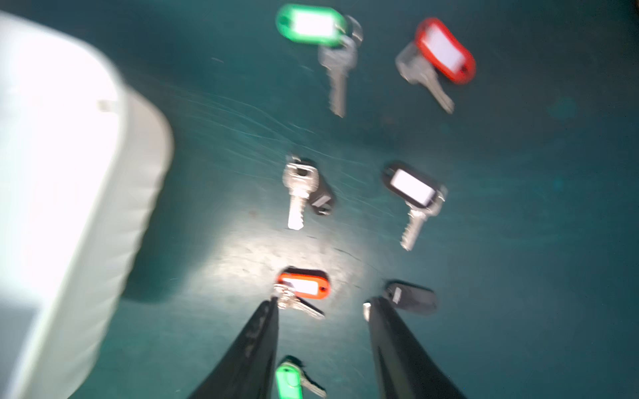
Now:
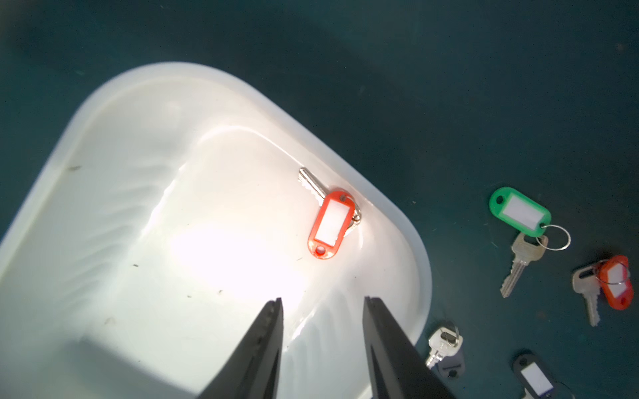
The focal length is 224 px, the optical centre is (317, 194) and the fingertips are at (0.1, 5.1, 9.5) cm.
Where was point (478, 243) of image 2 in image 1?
[290, 73]
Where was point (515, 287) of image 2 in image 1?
[347, 102]
